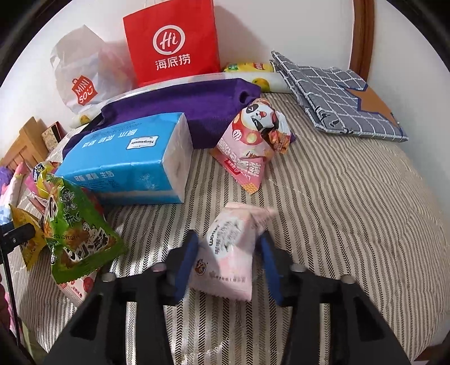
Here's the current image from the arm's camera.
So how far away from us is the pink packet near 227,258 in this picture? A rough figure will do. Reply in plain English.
I'd estimate 9 cm.

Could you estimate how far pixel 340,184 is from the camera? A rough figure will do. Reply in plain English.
About 16 cm from the camera.

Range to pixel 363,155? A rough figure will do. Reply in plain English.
That's 19 cm.

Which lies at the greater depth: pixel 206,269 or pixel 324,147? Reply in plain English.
Pixel 324,147 is deeper.

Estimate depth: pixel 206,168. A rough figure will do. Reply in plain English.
It's 19 cm away.

